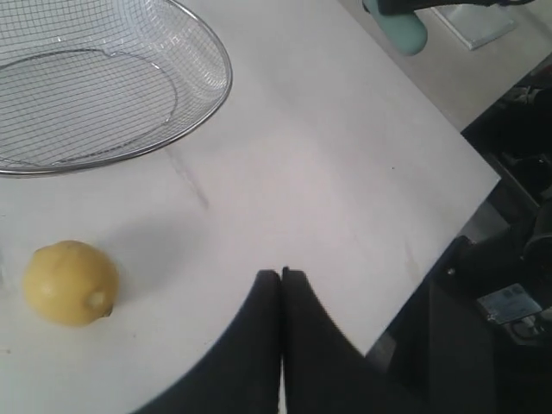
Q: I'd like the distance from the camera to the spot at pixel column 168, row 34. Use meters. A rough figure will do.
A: Around 0.48 meters.
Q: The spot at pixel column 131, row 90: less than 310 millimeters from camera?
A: No.
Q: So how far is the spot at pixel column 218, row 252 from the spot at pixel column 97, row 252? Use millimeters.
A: Around 119 millimeters.
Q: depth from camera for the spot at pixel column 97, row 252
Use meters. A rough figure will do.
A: Around 0.31 meters.
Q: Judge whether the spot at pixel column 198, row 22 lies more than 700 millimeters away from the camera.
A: No.
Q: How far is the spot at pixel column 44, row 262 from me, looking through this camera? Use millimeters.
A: Around 283 millimeters.
